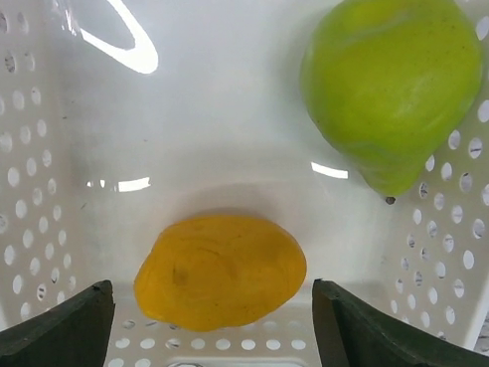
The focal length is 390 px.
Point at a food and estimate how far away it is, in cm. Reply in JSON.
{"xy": [219, 271], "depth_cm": 19.1}
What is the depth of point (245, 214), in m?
0.231
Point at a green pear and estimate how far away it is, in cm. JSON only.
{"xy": [391, 78], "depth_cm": 13.5}
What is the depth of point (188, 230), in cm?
20.6
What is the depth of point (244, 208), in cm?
23.0
